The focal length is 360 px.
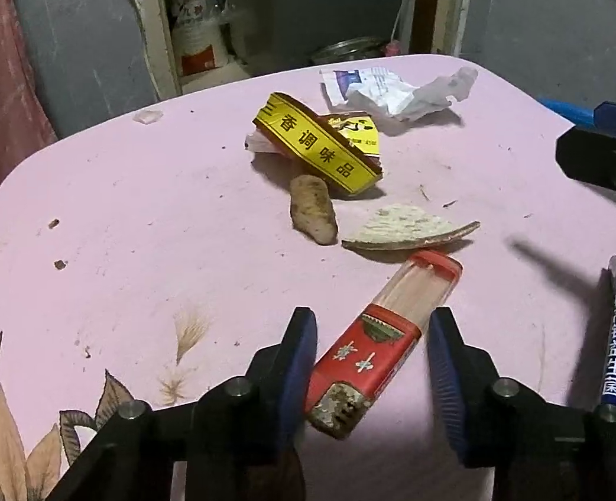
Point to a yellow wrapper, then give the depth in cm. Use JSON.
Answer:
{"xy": [320, 146], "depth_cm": 15.2}

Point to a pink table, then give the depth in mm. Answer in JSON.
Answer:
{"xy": [130, 206], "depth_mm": 182}

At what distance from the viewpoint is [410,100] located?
0.632 feet

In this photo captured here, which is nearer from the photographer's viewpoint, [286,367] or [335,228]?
[286,367]

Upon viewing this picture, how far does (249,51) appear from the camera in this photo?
4.020 ft

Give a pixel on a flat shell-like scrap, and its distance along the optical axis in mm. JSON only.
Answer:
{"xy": [408, 229], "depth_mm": 154}

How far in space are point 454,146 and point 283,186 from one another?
103 millimetres

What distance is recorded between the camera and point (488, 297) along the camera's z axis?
5.08 inches

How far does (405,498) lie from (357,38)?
1.258 meters

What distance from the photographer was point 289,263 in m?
0.150

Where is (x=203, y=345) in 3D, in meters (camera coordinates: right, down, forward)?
(-0.040, 0.035, 0.128)

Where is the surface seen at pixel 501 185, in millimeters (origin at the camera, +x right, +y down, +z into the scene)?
(103, -34, 171)

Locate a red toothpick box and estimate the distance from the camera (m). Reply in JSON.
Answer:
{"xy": [379, 348], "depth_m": 0.113}

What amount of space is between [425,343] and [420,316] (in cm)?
1.0

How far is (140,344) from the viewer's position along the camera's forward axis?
12.9 cm

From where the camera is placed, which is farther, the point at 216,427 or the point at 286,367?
the point at 286,367

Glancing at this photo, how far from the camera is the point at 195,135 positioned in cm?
22.1

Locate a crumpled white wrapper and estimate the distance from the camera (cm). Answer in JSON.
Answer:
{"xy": [391, 93], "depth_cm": 21.8}

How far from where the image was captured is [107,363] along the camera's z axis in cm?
12.4

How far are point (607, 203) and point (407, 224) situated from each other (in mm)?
128

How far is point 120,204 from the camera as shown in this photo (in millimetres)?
184

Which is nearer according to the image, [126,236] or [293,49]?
[126,236]
